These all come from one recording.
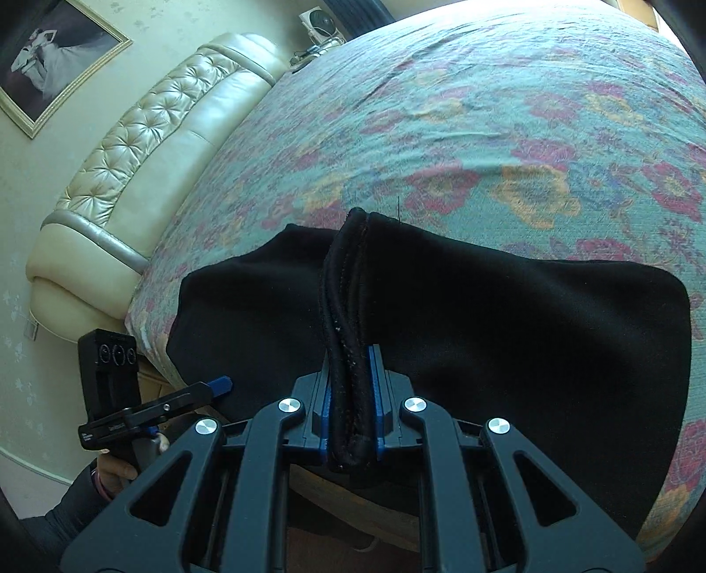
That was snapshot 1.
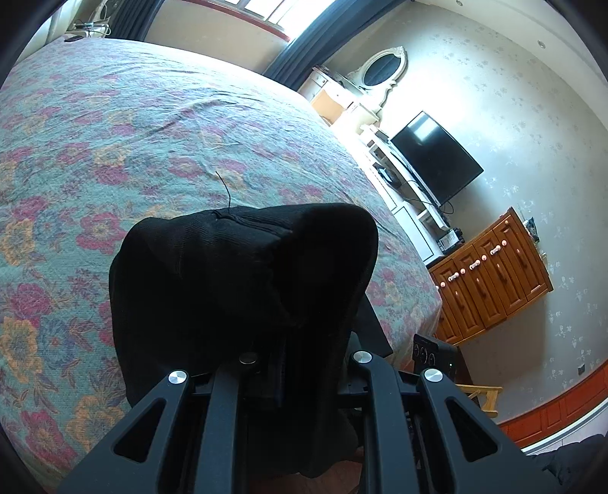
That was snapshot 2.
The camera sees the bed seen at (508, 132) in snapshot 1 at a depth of 23.4 cm.
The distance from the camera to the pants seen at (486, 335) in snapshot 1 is 16.2 cm.
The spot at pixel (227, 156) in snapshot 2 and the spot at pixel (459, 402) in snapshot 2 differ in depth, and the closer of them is the spot at pixel (459, 402) in snapshot 2.
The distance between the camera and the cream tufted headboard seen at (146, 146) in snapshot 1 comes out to 87.0 cm.
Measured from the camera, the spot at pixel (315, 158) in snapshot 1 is 44.1 cm away.
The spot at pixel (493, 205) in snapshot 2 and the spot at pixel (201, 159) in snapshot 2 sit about 217.6 cm from each other.
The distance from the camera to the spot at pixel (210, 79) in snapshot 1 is 104.7 cm.
